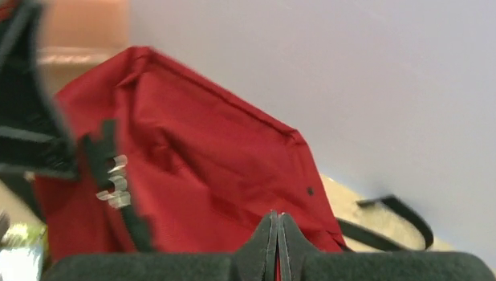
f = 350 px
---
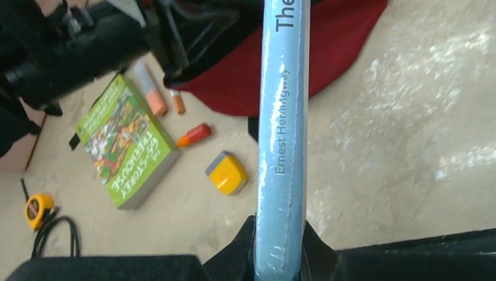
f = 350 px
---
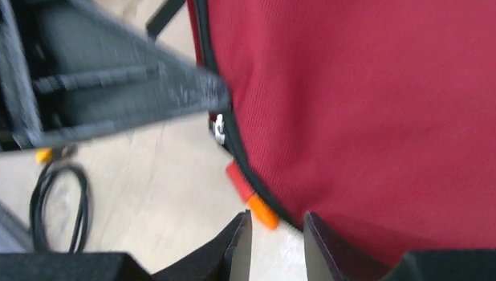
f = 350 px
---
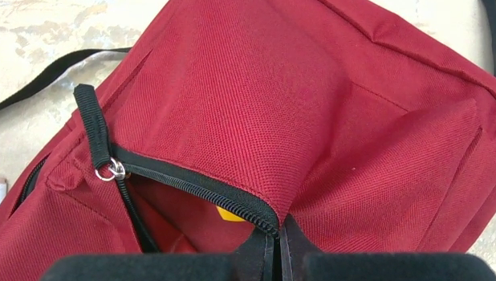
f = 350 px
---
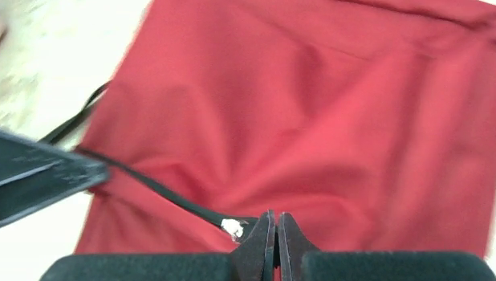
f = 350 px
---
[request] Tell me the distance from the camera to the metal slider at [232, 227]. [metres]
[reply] Approx. 0.202 meters.
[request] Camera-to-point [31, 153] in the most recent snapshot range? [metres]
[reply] Approx. 0.240 meters.
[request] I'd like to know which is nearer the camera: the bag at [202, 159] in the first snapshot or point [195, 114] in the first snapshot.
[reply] The bag at [202, 159] in the first snapshot.
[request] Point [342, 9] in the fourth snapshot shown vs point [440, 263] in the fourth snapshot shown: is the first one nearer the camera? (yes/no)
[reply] No.
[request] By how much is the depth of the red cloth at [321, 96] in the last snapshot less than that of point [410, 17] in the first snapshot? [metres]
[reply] 0.227 meters.
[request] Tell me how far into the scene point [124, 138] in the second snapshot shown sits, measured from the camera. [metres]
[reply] Approx. 0.592 meters.
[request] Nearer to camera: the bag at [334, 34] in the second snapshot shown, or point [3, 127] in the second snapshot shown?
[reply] Point [3, 127] in the second snapshot shown.
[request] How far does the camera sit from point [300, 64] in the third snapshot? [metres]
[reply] Approx. 0.161 meters.
